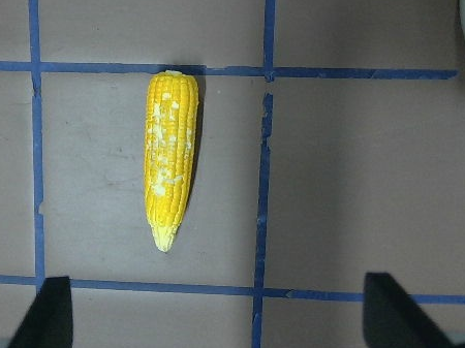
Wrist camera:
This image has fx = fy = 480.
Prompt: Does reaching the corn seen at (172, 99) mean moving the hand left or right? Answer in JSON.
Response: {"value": "left"}

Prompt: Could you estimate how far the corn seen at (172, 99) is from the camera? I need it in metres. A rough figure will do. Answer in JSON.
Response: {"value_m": 0.44}

